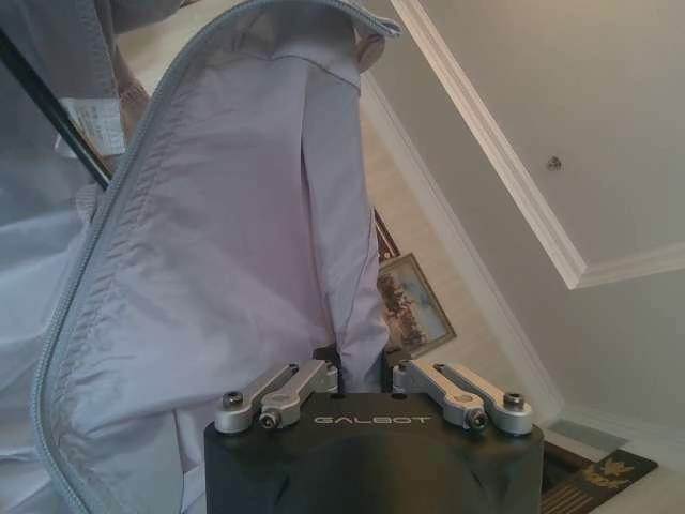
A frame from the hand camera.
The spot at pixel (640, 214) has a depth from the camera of 6.8 ft.
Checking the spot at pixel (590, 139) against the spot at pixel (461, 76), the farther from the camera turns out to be the spot at pixel (461, 76).
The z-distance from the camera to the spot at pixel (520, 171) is 9.1 ft.
